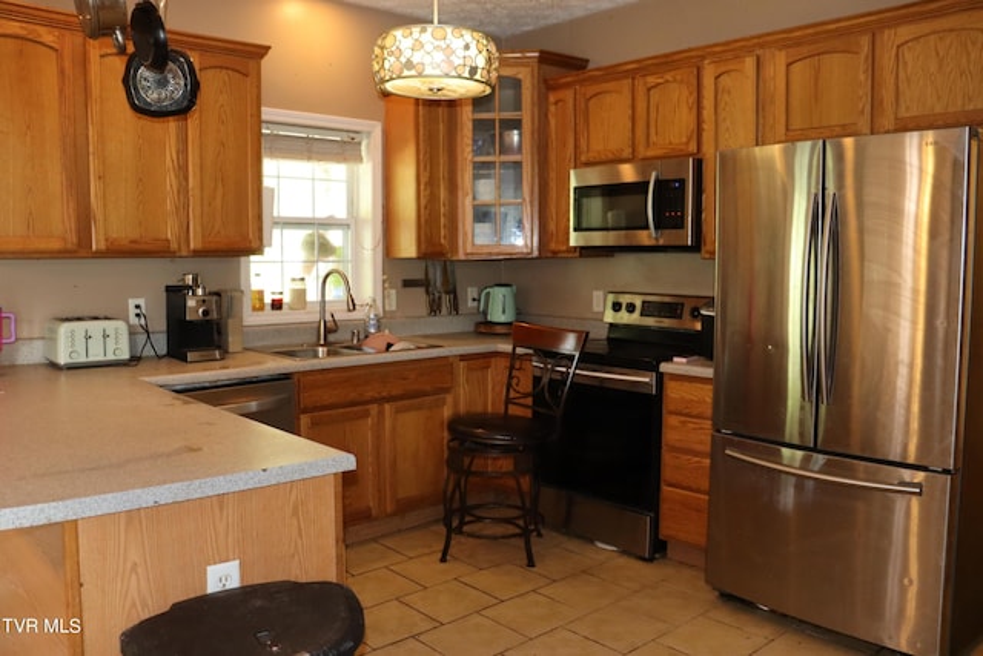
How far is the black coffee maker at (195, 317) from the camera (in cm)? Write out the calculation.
Endpoints: (195, 273), (195, 361)
True size ≈ 37.4 cm
Size in the image = 361 - 273 = 88 px
Focal length ≈ 850 px
Distance = focal length × true size / size in the image = 850 × 37.4 / 88 = 361.2 cm
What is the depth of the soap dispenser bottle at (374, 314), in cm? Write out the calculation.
Endpoints: (371, 297), (373, 334)
True size ≈ 19.2 cm
Size in the image = √((373 - 371)² + (334 - 297)²) = 37 px
Distance = focal length × true size / size in the image = 850 × 19.2 / 37 = 441.1 cm
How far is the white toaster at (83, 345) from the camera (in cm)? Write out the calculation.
Endpoints: (46, 343), (130, 340)
True size ≈ 33.8 cm
Size in the image = √((130 - 46)² + (343 - 340)²) = 84 px
Distance = focal length × true size / size in the image = 850 × 33.8 / 84 = 342.0 cm
